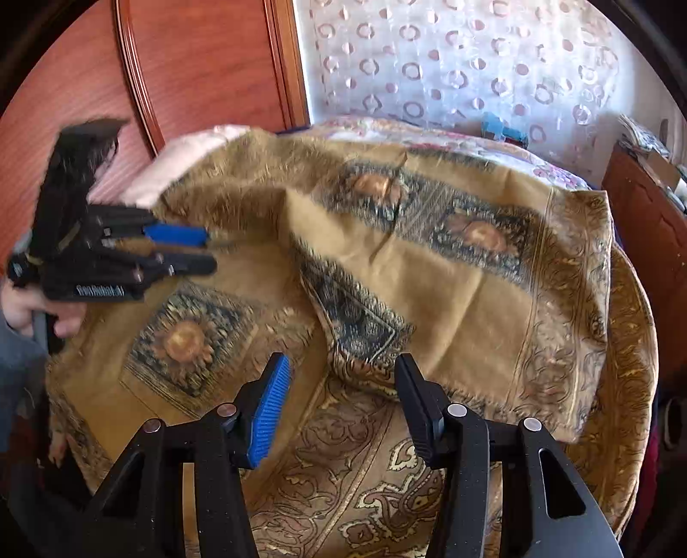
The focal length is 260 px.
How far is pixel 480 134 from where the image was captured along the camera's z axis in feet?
4.863

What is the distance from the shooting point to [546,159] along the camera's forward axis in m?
1.302

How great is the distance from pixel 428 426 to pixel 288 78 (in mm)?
1465

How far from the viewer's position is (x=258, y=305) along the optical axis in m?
0.170

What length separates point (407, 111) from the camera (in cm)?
162.2

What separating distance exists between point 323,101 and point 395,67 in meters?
0.705

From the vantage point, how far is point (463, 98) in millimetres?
1348

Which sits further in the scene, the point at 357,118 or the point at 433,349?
the point at 357,118

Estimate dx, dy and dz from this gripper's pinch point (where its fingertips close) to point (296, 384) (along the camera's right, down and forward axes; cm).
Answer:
(-2.6, 1.4, 0.8)

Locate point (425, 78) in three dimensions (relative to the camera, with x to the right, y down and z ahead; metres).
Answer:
(0.591, -1.520, 1.359)

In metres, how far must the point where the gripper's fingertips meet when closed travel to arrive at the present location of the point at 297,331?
0.041

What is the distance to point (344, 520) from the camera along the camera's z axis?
0.295 ft

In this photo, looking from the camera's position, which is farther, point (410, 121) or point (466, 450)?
point (410, 121)

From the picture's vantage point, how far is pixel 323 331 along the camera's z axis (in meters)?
0.155

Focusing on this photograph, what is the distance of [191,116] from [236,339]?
0.958 m

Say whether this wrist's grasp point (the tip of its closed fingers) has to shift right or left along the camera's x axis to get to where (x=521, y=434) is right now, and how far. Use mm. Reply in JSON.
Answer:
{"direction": "right", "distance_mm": 53}

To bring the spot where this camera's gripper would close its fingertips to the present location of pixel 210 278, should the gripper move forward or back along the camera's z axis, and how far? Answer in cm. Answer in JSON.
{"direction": "forward", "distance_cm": 6.2}

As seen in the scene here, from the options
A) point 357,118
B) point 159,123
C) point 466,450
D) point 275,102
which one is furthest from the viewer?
point 357,118

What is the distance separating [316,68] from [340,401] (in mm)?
2398

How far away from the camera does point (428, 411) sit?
7.3cm

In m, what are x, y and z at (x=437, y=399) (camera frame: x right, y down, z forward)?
(0.032, 0.036, 0.079)

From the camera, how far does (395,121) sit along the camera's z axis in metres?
1.166

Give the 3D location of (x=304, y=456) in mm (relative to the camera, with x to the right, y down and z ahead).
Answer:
(-19, 81, 112)

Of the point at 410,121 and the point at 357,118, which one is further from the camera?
the point at 410,121

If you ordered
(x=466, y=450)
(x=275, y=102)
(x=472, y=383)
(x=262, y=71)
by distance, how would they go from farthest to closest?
(x=275, y=102) > (x=262, y=71) > (x=472, y=383) > (x=466, y=450)

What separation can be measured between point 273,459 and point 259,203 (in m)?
0.187

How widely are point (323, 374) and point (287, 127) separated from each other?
1365 mm
